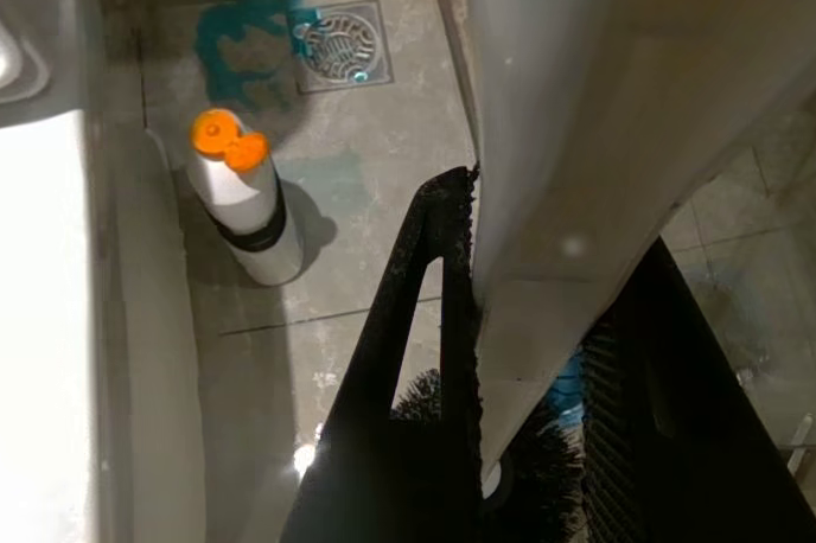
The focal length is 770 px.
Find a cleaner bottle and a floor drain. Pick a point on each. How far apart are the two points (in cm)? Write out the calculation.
Cleaner bottle: pixel (231, 171), depth ≈ 51.5 cm
Floor drain: pixel (336, 37), depth ≈ 82.8 cm
Difference in the image plane ≈ 17.5 cm
Depth difference = 82.8 - 51.5 = 31.3 cm
Distance = sqrt(difference in the image plane^2 + depth difference^2) = sqrt(17.5^2 + 31.3^2) = 35.9 cm
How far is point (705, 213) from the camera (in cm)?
78.7
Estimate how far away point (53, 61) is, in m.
0.344
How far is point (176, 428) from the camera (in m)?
0.616
